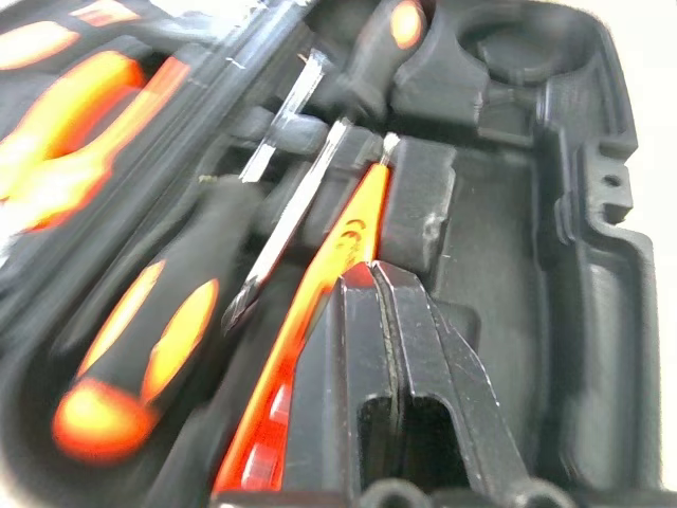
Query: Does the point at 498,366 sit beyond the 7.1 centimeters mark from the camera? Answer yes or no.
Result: yes
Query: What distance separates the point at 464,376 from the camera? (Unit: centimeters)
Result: roughly 6.2 centimeters
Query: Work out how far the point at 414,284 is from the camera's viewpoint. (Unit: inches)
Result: roughly 3.3 inches
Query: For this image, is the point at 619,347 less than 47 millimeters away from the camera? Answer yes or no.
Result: no
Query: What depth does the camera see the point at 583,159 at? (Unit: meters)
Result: roughly 0.129 meters
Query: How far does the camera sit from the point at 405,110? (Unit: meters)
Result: roughly 0.161 meters
